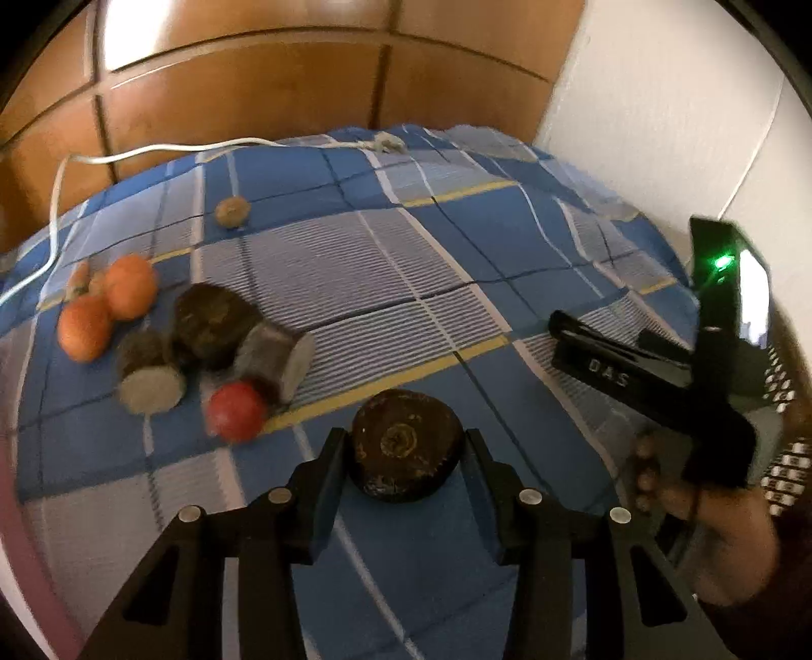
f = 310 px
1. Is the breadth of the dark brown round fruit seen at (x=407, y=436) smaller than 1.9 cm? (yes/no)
No
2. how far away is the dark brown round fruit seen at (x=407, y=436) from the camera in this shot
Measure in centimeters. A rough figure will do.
11 cm
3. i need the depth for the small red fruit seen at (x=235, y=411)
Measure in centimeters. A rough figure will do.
11 cm
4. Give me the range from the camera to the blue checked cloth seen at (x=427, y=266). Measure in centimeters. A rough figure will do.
21 cm
